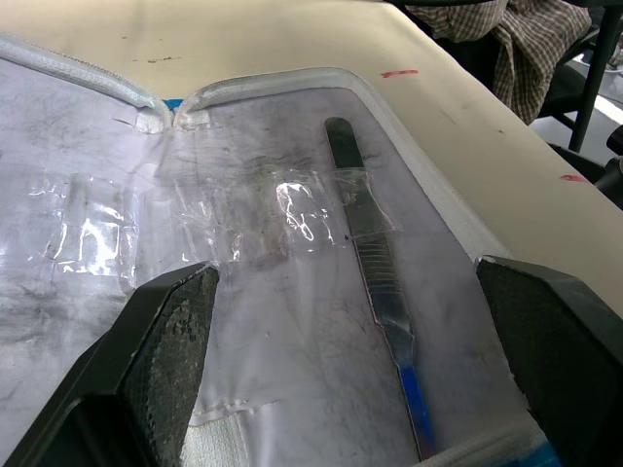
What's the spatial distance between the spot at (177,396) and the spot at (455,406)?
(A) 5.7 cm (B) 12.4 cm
A
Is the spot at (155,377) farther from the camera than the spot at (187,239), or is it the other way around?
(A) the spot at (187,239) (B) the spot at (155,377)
A
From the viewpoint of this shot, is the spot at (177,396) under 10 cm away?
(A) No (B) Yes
B
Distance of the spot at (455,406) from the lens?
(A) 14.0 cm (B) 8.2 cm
B
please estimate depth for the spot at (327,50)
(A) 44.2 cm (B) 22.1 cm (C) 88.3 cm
B
